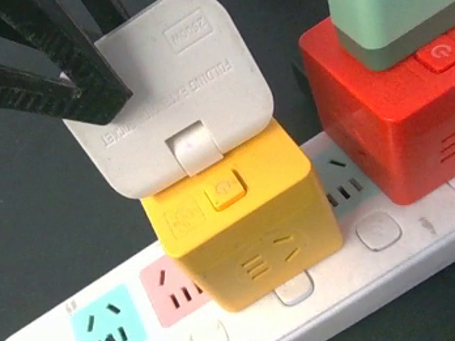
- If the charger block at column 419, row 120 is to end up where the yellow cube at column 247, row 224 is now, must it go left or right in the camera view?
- left
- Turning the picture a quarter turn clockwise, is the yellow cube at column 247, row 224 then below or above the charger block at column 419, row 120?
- above
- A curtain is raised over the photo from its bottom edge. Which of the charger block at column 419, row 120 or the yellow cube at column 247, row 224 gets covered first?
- the yellow cube
